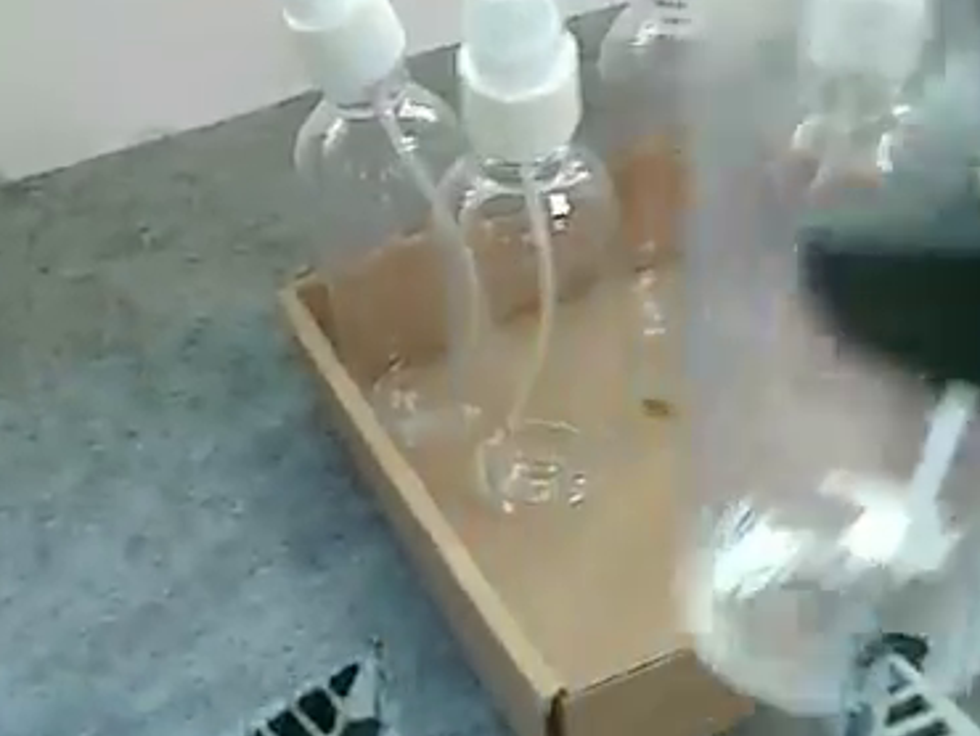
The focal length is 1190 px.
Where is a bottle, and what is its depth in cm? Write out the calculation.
Location: (531, 199)
Endpoints: (457, 221), (615, 200)
Apparent size = sqrt((615 - 457)^2 + (221 - 200)^2) = 159 px
Physical size ≈ 3.4 cm
Distance from the camera = focal length * physical size / apparent size = 1190 * 3.4 / 159 = 25.4 cm
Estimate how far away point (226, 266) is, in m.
0.40
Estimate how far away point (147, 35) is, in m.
0.44
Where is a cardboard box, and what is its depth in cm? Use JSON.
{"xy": [554, 597], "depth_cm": 28.9}
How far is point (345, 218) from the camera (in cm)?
28.2
